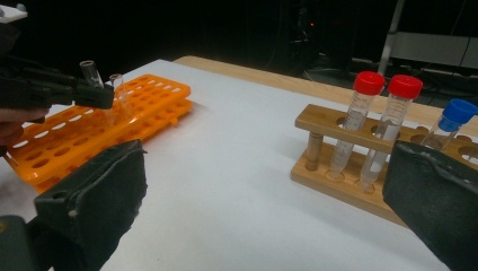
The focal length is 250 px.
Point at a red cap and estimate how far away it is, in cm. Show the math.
Location: (369, 82)
Opposite edges: (356, 80), (382, 86)
Apparent span = √((382 - 356)² + (86 - 80)²) = 27 px
Actual span ≈ 2.0 cm
Depth = focal length · actual span / apparent span = 250 · 2.0 / 27 = 18.5 cm
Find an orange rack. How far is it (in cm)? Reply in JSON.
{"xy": [59, 143], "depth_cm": 30.2}
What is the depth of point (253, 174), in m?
0.298
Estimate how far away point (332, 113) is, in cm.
23.6
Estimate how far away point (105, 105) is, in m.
0.292
